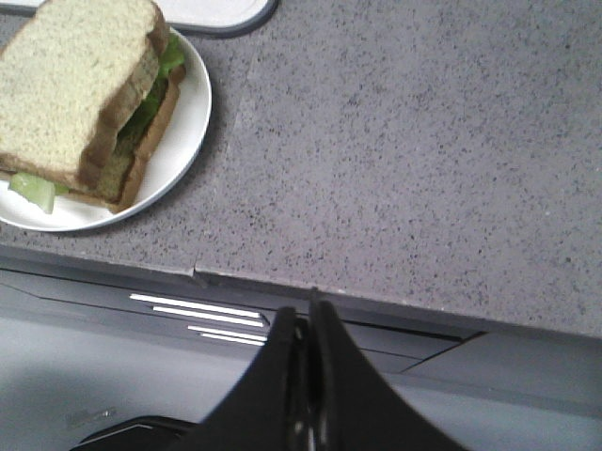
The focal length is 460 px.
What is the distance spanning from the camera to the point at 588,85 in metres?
0.337

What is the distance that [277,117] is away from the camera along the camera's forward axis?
34.4 centimetres

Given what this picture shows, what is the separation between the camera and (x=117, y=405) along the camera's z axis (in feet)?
3.760

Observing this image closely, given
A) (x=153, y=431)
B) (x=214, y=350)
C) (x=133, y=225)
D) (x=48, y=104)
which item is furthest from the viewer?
(x=214, y=350)

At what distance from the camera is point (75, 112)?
27.1 cm

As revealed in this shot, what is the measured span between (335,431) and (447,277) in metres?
0.243

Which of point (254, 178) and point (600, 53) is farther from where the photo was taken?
point (600, 53)

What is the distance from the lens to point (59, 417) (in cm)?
114.2

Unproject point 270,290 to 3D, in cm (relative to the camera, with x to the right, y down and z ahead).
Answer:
(-1.9, 5.3, 32.1)

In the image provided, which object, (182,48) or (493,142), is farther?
(182,48)

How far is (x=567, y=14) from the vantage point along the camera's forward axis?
36.3 centimetres

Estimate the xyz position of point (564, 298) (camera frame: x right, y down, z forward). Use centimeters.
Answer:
(16.1, 5.0, 28.2)

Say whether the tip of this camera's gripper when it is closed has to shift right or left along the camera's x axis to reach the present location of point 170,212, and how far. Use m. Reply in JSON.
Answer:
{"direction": "left", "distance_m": 0.091}

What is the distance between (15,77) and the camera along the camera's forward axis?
0.964 feet

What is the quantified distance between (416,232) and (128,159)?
0.648 feet

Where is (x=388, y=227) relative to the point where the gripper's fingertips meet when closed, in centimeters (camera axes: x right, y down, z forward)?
(5.7, -2.3, 18.9)

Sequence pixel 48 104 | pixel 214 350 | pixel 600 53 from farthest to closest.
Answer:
pixel 214 350
pixel 600 53
pixel 48 104

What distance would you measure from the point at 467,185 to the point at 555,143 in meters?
0.070

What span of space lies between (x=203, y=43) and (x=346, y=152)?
15.2cm

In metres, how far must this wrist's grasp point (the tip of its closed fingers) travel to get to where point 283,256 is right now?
0.186

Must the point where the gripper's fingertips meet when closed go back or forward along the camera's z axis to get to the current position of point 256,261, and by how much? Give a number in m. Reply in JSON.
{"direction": "forward", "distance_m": 0.186}

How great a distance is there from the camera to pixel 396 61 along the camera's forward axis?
356 mm

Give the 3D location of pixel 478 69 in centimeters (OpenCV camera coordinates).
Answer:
(13.5, -10.8, 34.9)

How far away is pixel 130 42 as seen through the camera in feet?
0.941

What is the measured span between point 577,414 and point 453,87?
1.035 metres

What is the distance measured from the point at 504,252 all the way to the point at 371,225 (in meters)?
0.085

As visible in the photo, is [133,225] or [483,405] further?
[483,405]
